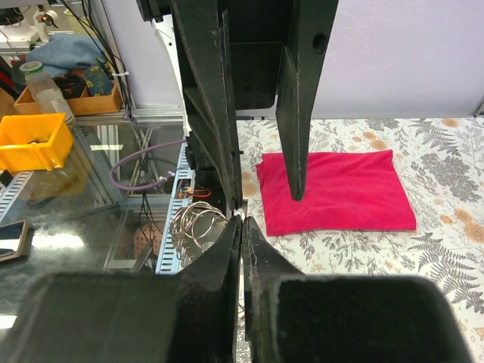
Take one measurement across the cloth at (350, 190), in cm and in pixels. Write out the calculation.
Actual span ~ 29.3 cm
Edges: (262, 195), (402, 188)
Span in pixels = sqrt((402 - 262)**2 + (195 - 188)**2) = 140 px
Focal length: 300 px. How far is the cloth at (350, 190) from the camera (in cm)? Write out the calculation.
Distance = focal length * actual span / span in pixels = 300 * 29.3 / 140 = 62.8 cm
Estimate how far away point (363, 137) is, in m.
0.752
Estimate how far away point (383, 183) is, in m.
0.623
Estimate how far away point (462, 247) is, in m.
0.538
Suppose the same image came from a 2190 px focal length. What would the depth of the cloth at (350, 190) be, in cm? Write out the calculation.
Distance = focal length * actual span / span in pixels = 2190 * 29.3 / 140 = 458.3 cm
